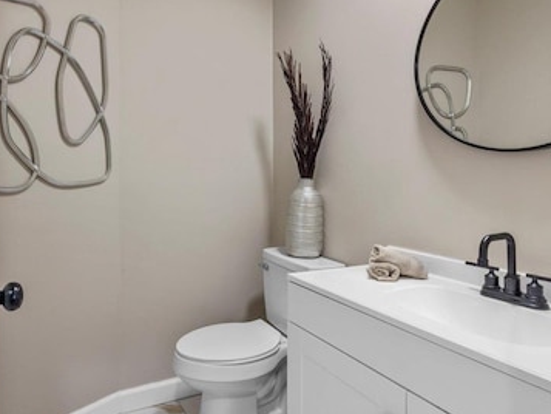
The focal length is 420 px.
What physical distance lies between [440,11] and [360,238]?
3.00 ft

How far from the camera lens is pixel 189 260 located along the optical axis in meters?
2.23

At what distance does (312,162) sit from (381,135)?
0.37 meters

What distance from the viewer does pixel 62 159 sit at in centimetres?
170

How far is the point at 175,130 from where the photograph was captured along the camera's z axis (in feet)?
7.04

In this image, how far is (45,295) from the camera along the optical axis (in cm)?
168

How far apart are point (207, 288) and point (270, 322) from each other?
0.38 m

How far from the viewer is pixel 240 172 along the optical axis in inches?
93.6

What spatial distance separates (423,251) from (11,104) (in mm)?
1662

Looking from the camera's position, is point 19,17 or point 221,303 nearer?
point 19,17

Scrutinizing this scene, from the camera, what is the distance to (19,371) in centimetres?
158

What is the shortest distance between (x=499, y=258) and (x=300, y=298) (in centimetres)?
62

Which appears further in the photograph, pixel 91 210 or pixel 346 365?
pixel 91 210

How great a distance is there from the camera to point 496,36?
4.72 ft

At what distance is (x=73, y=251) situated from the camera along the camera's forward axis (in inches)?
70.3

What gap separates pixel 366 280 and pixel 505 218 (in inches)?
17.8

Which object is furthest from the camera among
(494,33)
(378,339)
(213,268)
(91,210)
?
(213,268)

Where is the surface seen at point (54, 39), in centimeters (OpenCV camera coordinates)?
(-94, -72, 163)

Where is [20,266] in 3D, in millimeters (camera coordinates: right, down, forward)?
(-1032, 242, 1563)

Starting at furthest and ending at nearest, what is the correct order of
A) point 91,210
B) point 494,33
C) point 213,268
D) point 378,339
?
point 213,268 → point 91,210 → point 494,33 → point 378,339

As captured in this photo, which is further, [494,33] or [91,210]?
[91,210]

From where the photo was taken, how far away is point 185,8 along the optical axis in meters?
2.14

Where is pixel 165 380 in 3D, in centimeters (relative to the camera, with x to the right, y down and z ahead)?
(-59, 91, 219)
